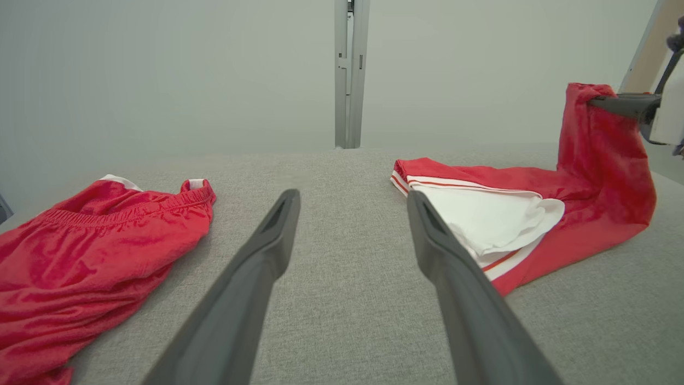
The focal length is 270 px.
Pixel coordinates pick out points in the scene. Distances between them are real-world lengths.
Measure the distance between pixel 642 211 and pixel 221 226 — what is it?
47.3 centimetres

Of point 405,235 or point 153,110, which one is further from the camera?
point 153,110

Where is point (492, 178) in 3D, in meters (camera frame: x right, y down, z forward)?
(0.196, -0.018, 0.340)

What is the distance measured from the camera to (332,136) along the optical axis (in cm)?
80.8

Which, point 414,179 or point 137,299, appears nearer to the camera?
point 137,299

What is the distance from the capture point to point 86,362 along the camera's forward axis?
0.592ft

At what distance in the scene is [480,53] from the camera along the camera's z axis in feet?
2.420

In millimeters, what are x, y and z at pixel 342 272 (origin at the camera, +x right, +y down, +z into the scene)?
(1, 73, 246)

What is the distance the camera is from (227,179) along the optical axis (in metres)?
0.378

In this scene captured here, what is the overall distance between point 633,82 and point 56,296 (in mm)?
1504

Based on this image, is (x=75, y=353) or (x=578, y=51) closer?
(x=75, y=353)

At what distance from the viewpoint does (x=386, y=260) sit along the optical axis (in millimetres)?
257

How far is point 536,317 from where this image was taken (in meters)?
0.216

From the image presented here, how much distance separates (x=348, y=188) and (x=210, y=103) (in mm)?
548

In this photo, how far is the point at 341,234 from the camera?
0.938 feet

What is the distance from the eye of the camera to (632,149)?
0.280 metres

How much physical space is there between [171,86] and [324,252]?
26.23 inches

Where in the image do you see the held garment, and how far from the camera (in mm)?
[596,204], 310 mm
